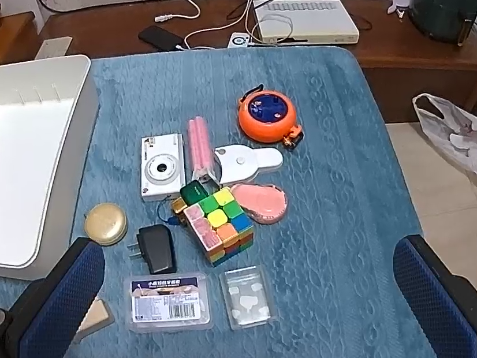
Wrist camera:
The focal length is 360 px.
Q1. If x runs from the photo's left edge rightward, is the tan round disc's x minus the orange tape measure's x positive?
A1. No.

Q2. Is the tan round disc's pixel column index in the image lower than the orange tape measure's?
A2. Yes.

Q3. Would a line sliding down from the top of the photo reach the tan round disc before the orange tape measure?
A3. No.

